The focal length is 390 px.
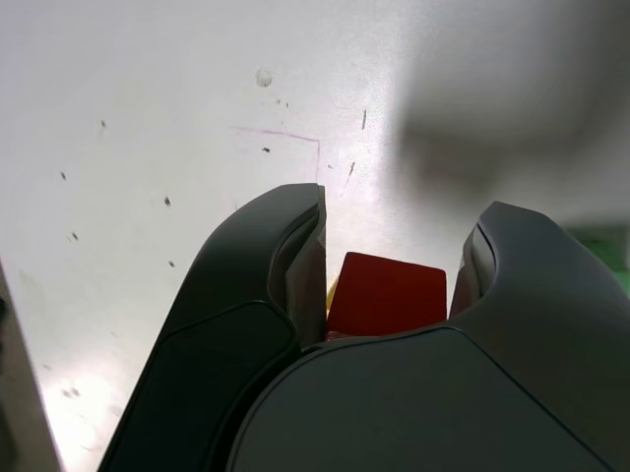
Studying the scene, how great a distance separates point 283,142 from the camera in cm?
25.0

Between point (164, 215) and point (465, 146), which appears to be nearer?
point (465, 146)

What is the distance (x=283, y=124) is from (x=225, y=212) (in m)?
0.083

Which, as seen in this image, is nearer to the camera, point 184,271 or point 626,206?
point 626,206

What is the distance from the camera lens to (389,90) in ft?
0.708

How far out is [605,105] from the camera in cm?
18.4

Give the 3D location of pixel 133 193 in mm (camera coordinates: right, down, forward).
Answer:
(-146, -35, 313)

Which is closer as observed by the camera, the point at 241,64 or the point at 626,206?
the point at 626,206

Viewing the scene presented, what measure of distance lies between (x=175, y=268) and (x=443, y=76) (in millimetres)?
253

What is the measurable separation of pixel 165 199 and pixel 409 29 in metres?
0.212

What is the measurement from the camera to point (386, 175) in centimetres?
23.6

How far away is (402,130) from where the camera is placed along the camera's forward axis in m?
0.222

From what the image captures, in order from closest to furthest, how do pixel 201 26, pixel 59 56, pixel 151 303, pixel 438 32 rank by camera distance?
pixel 438 32 → pixel 201 26 → pixel 59 56 → pixel 151 303

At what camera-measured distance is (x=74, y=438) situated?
20.89 inches

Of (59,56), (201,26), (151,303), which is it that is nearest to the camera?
(201,26)

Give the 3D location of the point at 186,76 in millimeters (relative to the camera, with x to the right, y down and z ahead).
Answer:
(-84, -107, 255)

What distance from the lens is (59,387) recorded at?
1.600 ft

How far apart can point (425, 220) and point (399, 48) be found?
3.93 inches

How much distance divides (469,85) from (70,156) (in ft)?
1.021

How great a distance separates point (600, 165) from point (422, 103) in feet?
0.315

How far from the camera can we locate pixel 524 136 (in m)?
0.201

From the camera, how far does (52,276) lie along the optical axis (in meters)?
0.399

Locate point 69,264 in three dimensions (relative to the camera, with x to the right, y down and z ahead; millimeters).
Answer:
(-242, 27, 380)
